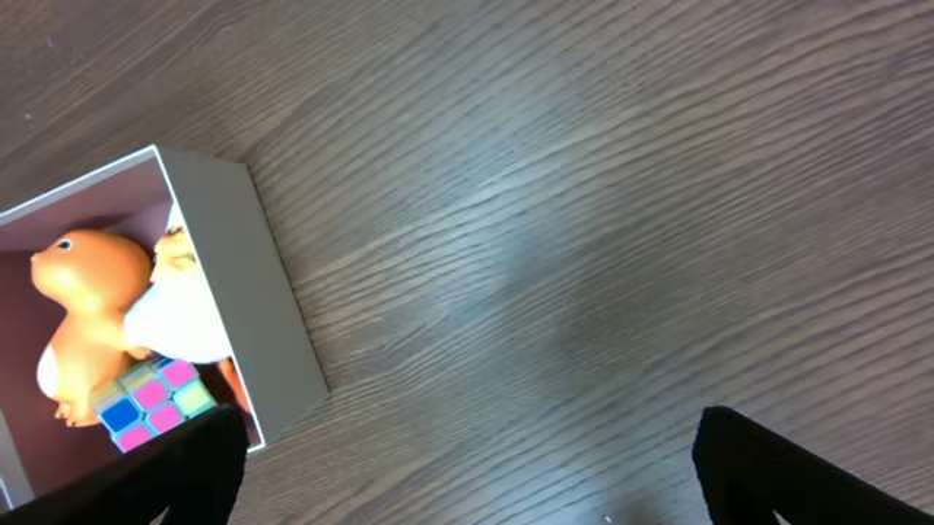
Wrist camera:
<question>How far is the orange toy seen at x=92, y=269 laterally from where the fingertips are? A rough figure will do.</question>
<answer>26 centimeters left</answer>
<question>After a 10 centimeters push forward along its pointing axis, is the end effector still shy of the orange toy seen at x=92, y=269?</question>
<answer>yes</answer>
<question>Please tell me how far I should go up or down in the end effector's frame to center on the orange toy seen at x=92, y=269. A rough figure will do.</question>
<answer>7 centimeters down</answer>
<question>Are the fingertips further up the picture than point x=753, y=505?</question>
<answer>yes</answer>
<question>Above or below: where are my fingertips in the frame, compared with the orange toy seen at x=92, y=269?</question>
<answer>below</answer>
